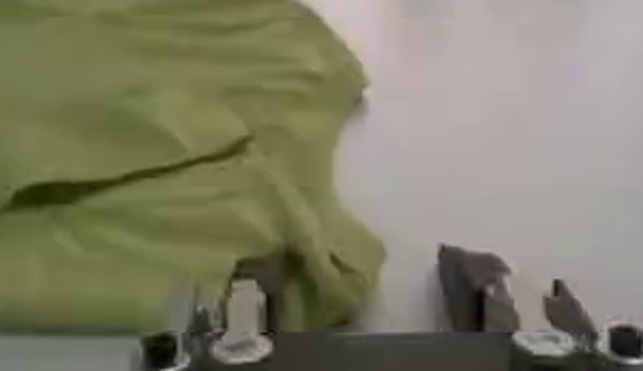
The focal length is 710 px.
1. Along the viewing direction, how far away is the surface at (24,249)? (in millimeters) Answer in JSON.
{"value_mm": 252}
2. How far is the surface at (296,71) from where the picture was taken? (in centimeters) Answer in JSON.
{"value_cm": 35.4}
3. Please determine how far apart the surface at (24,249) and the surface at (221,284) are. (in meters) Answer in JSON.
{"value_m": 0.074}
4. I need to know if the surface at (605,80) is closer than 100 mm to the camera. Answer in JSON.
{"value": false}
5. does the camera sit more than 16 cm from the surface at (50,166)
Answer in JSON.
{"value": true}
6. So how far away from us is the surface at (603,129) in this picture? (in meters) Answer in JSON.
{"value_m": 0.304}
